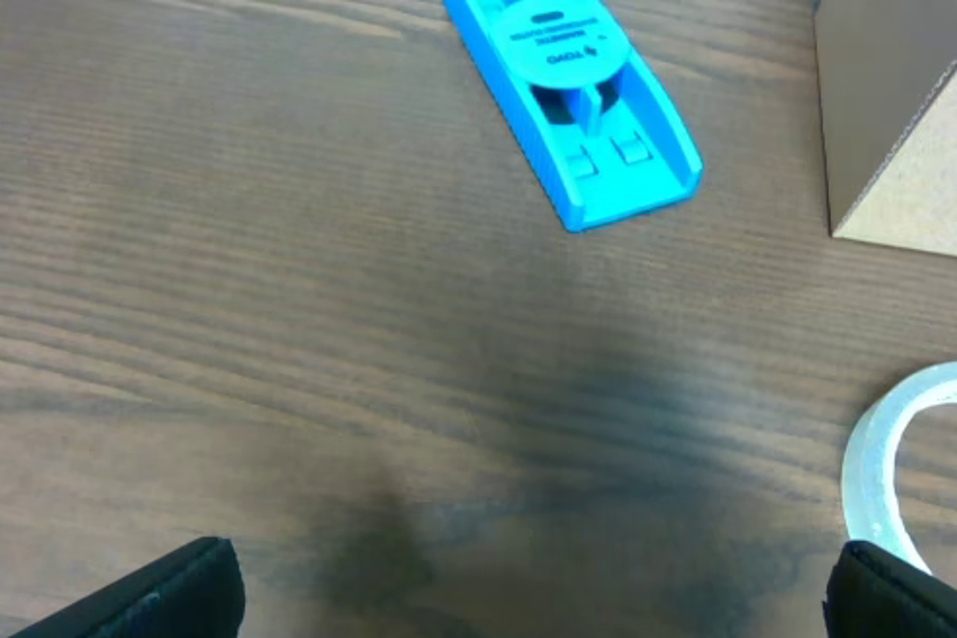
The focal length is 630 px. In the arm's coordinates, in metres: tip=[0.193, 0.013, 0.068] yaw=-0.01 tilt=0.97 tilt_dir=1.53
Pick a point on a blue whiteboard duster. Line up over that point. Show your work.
Blue whiteboard duster: pixel (592, 117)
Spot straight below the gripper: (510, 627)
Gap right in the picture ≈ 0.026 m
Gap up in the picture ≈ 0.172 m
Picture right, in the arm's axes = (cos(yaw), sin(yaw)) = (cos(-0.01), sin(-0.01)) = (1.000, -0.010)
Picture up, in the arm's axes = (-sin(yaw), cos(yaw)) = (0.010, 1.000)
Move = gap right × picture right + gap up × picture up = 0.026 × (1.000, -0.010) + 0.172 × (0.010, 1.000) = (0.028, 0.172) m
Target = tip + move = (0.193, 0.013) + (0.028, 0.172) = (0.221, 0.185) m
Length of the move = √(0.028² + 0.172²) = 0.174 m
Lined up to begin with (within 0.02 m)? 0.174 ≥ 0.02, so no
